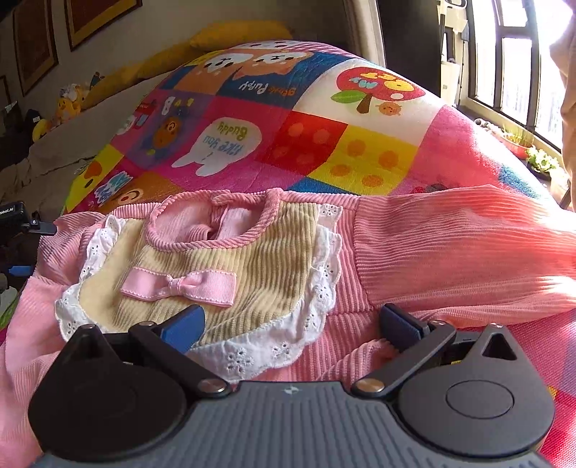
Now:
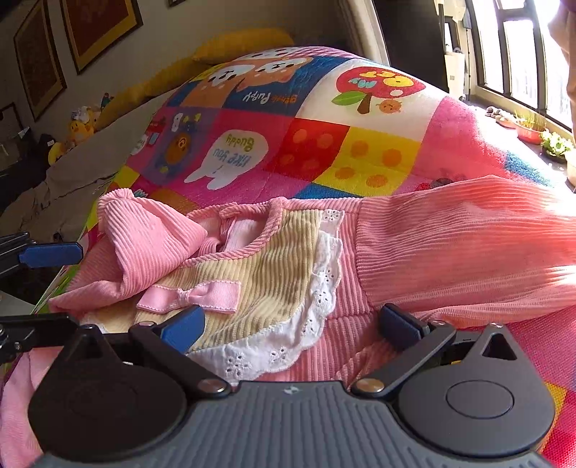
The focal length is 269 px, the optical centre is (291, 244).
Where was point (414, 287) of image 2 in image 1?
[413, 287]
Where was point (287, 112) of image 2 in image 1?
[284, 104]
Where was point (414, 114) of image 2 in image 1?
[414, 118]
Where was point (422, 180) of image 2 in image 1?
[417, 183]
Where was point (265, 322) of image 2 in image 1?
[265, 317]
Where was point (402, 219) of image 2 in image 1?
[401, 220]
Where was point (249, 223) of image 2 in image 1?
[243, 212]
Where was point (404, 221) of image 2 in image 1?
[403, 222]
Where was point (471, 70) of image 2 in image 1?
[463, 81]
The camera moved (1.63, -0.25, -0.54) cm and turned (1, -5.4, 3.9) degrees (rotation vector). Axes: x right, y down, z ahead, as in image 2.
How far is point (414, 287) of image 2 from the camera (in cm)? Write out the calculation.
Same point in image 1: (413, 287)
Lens distortion: too large to triangulate
Depth ≈ 14.7 cm
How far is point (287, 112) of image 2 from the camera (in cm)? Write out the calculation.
Same point in image 1: (284, 104)
Lens distortion: too large to triangulate
Depth ≈ 36.9 cm
